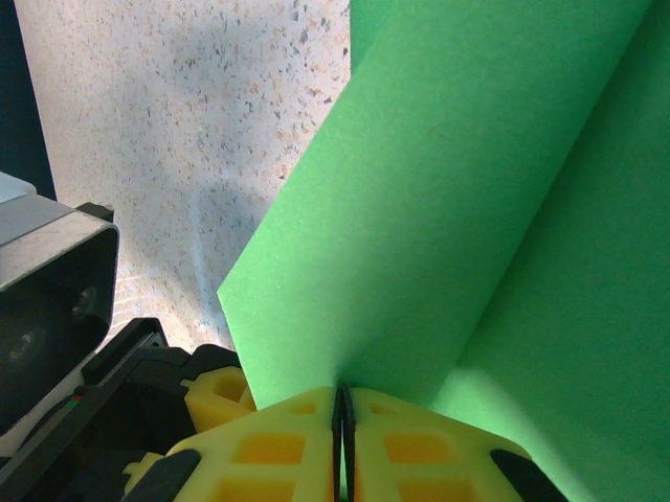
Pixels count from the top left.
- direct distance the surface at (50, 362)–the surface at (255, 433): 3.0 in
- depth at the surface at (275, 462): 2.8 in
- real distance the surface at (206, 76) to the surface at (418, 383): 5.8 in
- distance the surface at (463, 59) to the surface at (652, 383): 2.5 in
